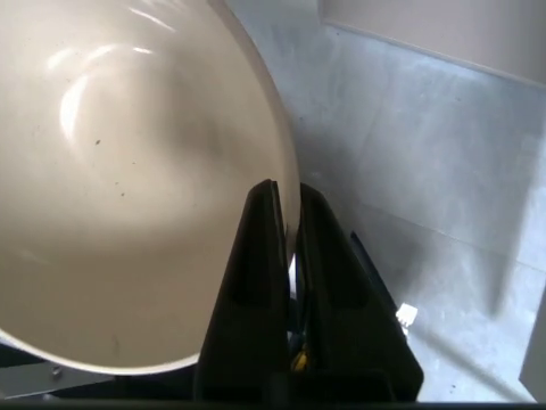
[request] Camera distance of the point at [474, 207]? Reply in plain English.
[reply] Somewhere near 650 millimetres.
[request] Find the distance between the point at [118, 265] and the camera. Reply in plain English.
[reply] Looks like 175 millimetres.
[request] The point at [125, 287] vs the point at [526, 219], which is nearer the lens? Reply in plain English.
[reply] The closer one is the point at [125, 287].
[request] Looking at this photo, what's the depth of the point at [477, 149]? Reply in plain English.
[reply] Its depth is about 637 millimetres.
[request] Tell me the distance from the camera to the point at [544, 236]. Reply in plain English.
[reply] It's roughly 639 millimetres from the lens.
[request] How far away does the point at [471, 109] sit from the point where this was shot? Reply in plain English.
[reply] Looks like 629 millimetres.
